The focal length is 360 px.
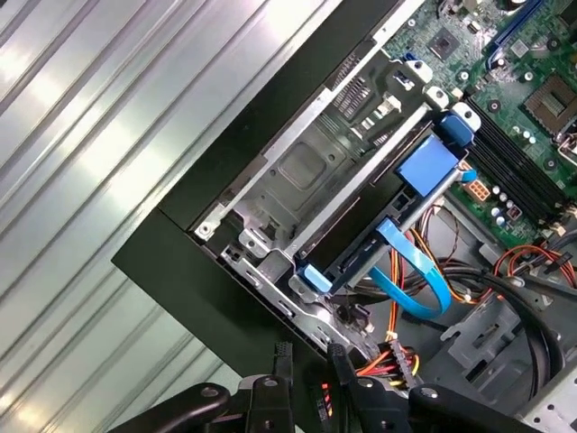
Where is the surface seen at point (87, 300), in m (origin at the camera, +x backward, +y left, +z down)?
(-0.350, 0.200, 0.079)

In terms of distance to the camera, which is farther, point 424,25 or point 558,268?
point 424,25

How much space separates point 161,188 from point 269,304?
21.3cm

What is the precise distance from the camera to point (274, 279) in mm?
191

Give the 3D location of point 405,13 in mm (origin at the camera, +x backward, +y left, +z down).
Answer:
(-168, -56, -99)

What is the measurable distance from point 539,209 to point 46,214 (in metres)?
0.463

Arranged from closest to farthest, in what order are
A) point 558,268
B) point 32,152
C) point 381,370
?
point 381,370 → point 558,268 → point 32,152

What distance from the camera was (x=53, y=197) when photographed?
0.342 m

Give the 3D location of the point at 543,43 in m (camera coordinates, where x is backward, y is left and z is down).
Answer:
(-0.316, -0.228, -0.159)

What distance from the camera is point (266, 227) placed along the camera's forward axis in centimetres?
23.9

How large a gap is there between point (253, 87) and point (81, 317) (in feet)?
0.925

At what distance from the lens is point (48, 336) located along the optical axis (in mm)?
352

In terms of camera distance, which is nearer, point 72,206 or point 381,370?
point 381,370

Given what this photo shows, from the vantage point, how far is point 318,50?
16.4cm

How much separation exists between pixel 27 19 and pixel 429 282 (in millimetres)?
408

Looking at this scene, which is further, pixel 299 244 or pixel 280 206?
pixel 280 206

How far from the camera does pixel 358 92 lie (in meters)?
0.247

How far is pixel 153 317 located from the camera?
35.2cm

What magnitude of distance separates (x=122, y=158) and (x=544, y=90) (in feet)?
1.295

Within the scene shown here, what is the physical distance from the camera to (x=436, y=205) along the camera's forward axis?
310 mm

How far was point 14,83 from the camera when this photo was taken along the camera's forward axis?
1.086ft

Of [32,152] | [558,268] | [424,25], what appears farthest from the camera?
[32,152]

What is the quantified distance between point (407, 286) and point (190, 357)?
222 mm
